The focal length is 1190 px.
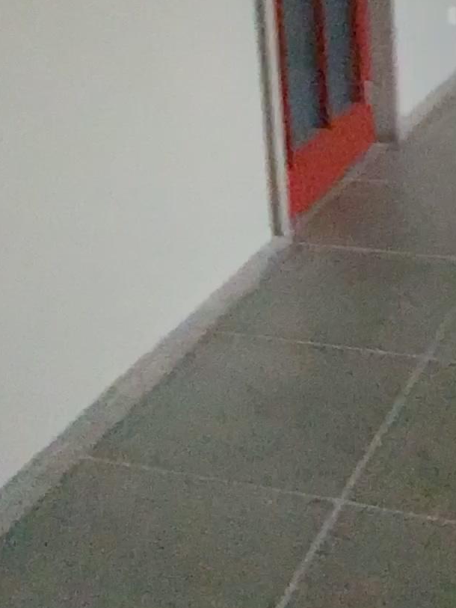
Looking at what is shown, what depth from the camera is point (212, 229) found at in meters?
3.52

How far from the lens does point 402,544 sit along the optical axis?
8.02ft

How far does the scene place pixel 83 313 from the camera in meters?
2.90

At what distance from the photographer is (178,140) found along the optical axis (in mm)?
3255

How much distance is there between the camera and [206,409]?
9.88 feet

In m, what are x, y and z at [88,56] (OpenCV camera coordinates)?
(-0.33, -0.58, 2.78)

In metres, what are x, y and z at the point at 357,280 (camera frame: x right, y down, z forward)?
(0.40, -0.07, 3.66)

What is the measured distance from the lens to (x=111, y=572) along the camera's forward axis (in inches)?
96.6

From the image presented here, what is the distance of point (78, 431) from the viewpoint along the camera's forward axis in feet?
9.56

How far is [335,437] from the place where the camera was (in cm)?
284

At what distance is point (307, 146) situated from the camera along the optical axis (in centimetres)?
430
